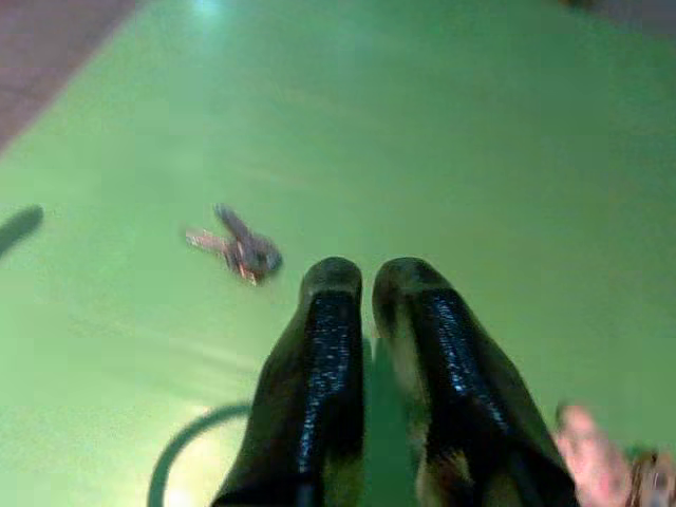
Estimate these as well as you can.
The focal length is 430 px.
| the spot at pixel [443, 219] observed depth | 24 centimeters |
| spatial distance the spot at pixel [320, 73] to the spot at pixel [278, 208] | 12 centimeters |
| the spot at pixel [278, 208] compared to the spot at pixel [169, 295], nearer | the spot at pixel [169, 295] |
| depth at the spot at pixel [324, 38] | 31 centimeters |
